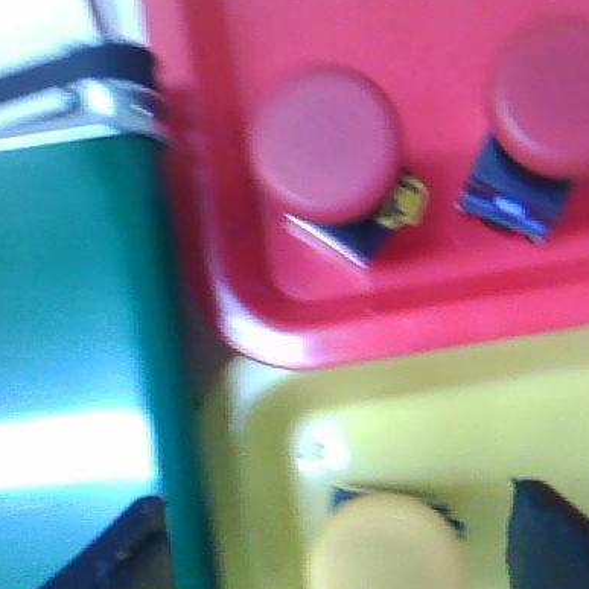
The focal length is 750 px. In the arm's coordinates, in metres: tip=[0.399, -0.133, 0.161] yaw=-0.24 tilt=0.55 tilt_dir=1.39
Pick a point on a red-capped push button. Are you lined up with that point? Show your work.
Red-capped push button: pixel (568, 89)
Spot straight below the gripper: (358, 524)
Offset right in the picture: about 0.053 m
Offset up in the picture: about 0.100 m
Picture right, in the arm's axes = (cos(yaw), sin(yaw)) = (cos(-0.24), sin(-0.24)) = (0.971, -0.238)
Picture up, in the arm's axes = (-sin(yaw), cos(yaw)) = (0.238, 0.971)
Move = offset right * picture right + offset up * picture up = 0.053 * (0.971, -0.238) + 0.100 * (0.238, 0.971) = (0.075, 0.084) m
New position = tip + move = (0.399, -0.133) + (0.075, 0.084) = (0.474, -0.049) m
Length of the move = sqrt(0.075^2 + 0.084^2) = 0.113 m
Lined up (within 0.02 m)? 0.113 >= 0.02, so no
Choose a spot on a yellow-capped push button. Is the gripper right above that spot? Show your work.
Yellow-capped push button: pixel (385, 560)
Spot straight below the gripper: (358, 524)
Offset right in the picture: about 0.006 m
Offset up in the picture: about -0.009 m
Picture right, in the arm's axes = (cos(yaw), sin(yaw)) = (cos(-0.24), sin(-0.24)) = (0.971, -0.238)
Picture up, in the arm's axes = (-sin(yaw), cos(yaw)) = (0.238, 0.971)
Move = offset right * picture right + offset up * picture up = 0.006 * (0.971, -0.238) + (-0.009) * (0.238, 0.971) = (0.004, -0.010) m
New position = tip + move = (0.399, -0.133) + (0.004, -0.010) = (0.403, -0.143) m
Length of the move = sqrt(0.004^2 + (-0.010)^2) = 0.011 m
Lined up (within 0.02 m)? 0.011 < 0.02, so yes
